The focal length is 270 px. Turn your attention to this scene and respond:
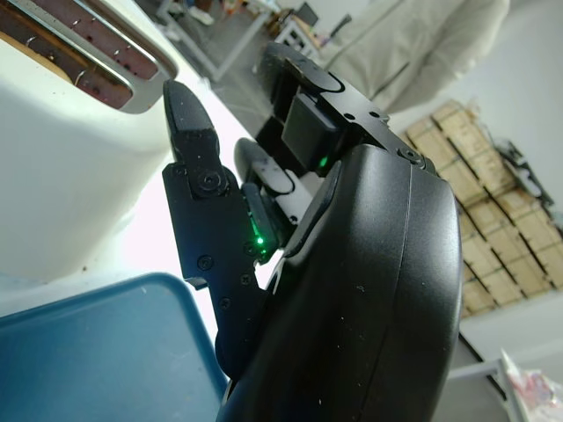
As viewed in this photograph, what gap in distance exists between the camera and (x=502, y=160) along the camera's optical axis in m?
2.527

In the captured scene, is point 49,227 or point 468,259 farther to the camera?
point 468,259

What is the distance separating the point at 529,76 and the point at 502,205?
3.959 feet

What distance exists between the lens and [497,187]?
2.582m

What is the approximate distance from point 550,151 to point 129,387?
3501 millimetres

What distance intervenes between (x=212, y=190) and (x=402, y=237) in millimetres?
52

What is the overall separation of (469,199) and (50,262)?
333.9cm

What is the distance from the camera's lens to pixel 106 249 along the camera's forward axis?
0.242 m

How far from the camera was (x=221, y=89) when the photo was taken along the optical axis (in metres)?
2.425

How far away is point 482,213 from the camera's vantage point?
2670 mm

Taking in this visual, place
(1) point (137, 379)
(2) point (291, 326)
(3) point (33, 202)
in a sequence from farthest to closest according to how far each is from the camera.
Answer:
(1) point (137, 379)
(3) point (33, 202)
(2) point (291, 326)

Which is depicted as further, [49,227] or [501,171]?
[501,171]

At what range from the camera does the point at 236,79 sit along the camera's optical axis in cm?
272.0

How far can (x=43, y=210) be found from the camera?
5.32 inches

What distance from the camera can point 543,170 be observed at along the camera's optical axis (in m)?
2.425

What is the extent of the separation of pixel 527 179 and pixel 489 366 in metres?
2.073

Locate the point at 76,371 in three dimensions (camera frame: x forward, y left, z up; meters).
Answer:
(0.181, 0.138, -0.114)

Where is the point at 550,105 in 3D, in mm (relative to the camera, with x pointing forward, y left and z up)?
(2320, -2505, 923)

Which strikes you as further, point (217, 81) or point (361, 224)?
point (217, 81)

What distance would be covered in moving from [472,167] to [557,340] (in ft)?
6.415

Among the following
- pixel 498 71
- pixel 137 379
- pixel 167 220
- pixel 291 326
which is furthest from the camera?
pixel 498 71

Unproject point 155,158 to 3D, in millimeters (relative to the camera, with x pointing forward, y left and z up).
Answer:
(136, 61, 25)

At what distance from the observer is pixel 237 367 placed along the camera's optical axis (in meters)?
0.065
